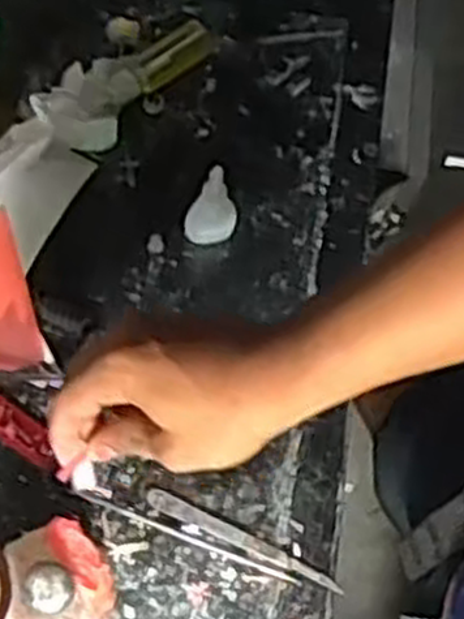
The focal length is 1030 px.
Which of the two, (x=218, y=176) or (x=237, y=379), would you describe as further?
(x=218, y=176)

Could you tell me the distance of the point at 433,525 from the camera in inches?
22.44

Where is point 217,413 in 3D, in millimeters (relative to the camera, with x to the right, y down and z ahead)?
(-7, 50, 491)

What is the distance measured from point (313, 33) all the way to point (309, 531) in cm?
37.9

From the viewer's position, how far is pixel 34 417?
0.67 metres

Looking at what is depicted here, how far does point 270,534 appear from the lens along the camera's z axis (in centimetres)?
65.8

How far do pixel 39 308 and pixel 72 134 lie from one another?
0.420 feet

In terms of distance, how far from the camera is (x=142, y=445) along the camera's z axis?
0.53 metres

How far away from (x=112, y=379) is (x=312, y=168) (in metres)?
0.32

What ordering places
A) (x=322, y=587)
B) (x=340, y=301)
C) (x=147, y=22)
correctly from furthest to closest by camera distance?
(x=147, y=22)
(x=322, y=587)
(x=340, y=301)

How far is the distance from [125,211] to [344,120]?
181 mm

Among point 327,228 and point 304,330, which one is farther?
point 327,228

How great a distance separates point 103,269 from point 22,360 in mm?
90

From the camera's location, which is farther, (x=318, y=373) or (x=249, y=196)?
(x=249, y=196)

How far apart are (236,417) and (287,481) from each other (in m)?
0.20

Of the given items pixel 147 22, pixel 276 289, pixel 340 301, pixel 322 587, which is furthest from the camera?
pixel 147 22

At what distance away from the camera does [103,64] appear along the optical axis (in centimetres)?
75.3

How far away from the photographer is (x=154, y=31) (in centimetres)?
79.9

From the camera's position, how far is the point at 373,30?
814 mm

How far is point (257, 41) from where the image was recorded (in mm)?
794

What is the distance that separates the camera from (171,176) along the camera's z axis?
29.62 inches

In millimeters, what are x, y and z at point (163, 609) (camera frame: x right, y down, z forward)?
(-43, 187, 633)

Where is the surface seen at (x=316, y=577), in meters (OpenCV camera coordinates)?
(0.053, 0.170, 0.652)
